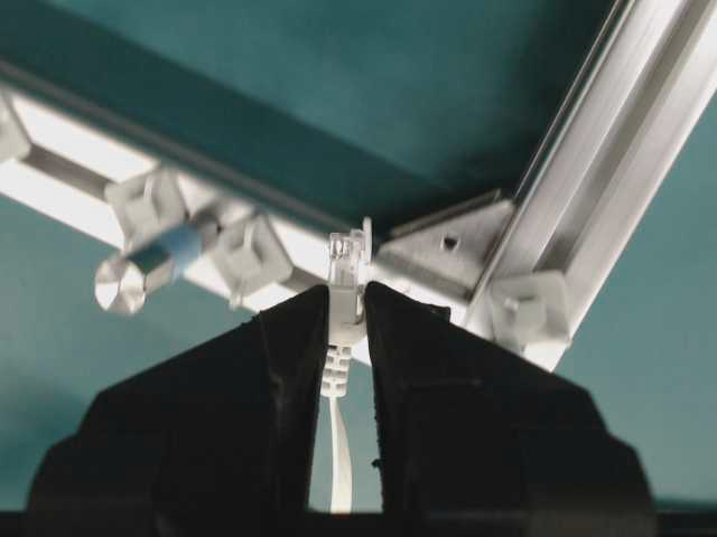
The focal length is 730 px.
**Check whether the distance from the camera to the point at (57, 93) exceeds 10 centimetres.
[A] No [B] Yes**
B

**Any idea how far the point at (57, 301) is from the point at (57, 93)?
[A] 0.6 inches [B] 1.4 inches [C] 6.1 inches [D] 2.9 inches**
D

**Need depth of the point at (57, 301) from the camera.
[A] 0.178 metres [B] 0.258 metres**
B

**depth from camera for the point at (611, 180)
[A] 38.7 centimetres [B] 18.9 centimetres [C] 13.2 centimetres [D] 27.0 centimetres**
B

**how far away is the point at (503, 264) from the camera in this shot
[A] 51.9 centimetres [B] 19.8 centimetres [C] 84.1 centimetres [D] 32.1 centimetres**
B

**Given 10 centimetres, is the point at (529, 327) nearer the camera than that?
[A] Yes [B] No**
B

